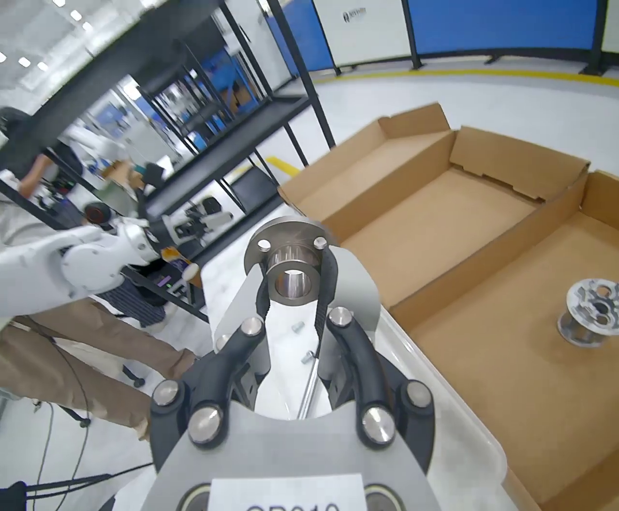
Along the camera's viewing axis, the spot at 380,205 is 18.0 inches out.
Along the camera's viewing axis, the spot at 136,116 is 114.6 inches out.
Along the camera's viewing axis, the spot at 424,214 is 16.2 inches out.
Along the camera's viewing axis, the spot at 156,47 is 21.1 inches out.
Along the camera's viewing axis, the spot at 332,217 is 17.1 inches out.
